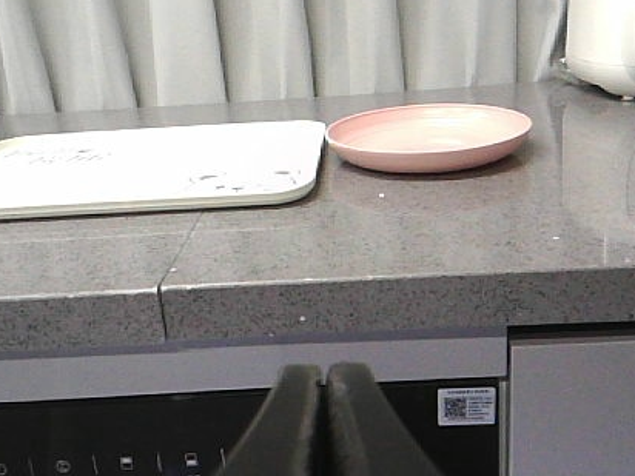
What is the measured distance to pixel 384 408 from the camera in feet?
0.327

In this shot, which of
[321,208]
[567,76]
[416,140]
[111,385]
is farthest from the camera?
[567,76]

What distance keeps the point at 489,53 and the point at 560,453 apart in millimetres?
667

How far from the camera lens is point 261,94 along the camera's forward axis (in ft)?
3.631

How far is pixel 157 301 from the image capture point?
1.637 ft

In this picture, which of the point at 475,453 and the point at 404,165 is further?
the point at 404,165

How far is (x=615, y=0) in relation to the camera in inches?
33.65

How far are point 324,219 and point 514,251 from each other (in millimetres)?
155

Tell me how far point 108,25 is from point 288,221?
0.609 m

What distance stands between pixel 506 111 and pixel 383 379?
36.0 centimetres

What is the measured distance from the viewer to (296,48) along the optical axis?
106.9 cm

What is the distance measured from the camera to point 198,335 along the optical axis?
50.8cm

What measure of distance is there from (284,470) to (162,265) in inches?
18.11

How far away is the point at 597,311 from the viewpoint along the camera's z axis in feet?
1.605

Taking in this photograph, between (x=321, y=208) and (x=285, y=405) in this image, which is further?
(x=321, y=208)

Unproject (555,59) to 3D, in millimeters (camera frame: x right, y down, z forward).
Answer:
(329, -248, 1056)

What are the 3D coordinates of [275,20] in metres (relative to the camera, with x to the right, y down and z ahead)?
(-0.059, -0.304, 1.066)

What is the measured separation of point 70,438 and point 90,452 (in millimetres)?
18

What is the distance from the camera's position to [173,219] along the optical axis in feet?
2.048

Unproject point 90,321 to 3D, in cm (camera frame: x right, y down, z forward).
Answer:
(-14.9, 5.5, 50.5)

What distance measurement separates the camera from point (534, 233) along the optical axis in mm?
539

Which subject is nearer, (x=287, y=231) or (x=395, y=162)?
(x=287, y=231)

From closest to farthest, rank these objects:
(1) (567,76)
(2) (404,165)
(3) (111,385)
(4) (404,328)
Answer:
(4) (404,328) → (3) (111,385) → (2) (404,165) → (1) (567,76)
